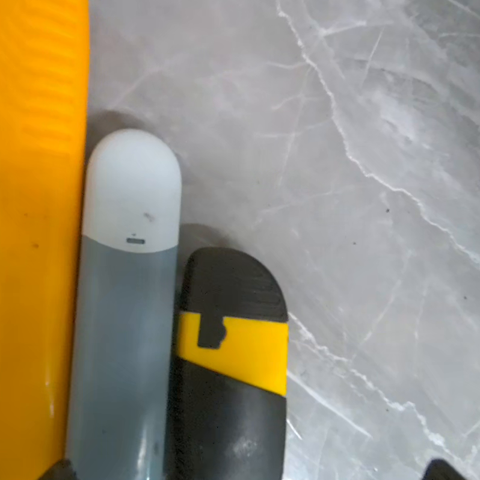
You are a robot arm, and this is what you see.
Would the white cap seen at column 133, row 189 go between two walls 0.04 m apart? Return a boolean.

true

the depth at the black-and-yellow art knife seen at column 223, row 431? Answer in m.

0.126

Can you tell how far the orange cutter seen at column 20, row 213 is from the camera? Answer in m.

0.107

